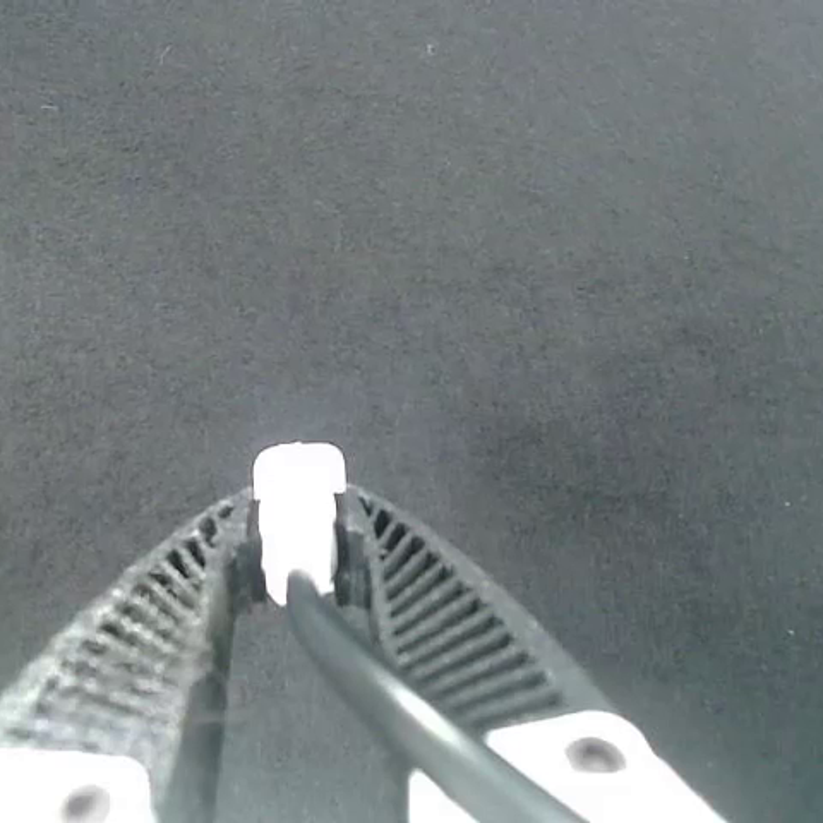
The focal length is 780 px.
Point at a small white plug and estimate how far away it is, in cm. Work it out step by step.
Pixel: (300, 489)
Edges: (258, 526), (337, 520)
Apparent size = √((337 − 258)² + (526 − 520)²) = 79 px
Physical size ≈ 1.3 cm
Distance = focal length × physical size / apparent size = 780 × 1.3 / 79 = 12.8 cm
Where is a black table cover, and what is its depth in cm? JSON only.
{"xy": [528, 240], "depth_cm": 27.0}
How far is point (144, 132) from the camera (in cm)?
28.0
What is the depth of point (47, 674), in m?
0.088
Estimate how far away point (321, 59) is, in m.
0.294
